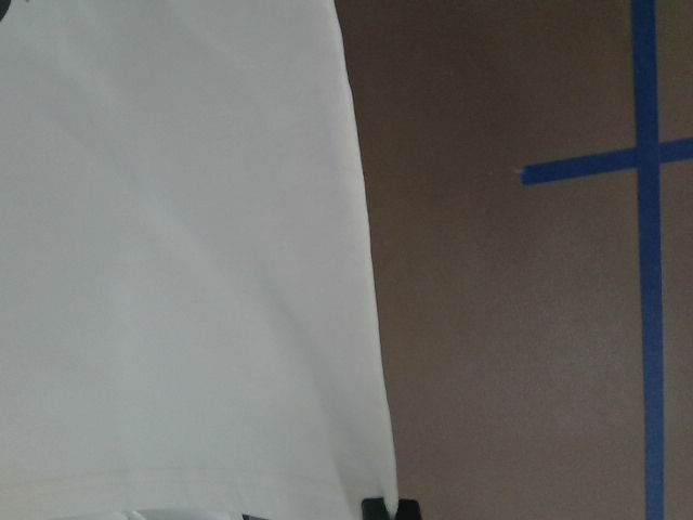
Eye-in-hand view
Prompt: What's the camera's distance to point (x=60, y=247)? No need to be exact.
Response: 11in

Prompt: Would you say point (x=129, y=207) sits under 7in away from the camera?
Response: nope

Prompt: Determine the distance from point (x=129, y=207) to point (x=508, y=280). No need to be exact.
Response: 8in

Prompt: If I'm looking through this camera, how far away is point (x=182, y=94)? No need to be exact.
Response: 10in

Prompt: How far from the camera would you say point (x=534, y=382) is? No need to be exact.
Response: 11in

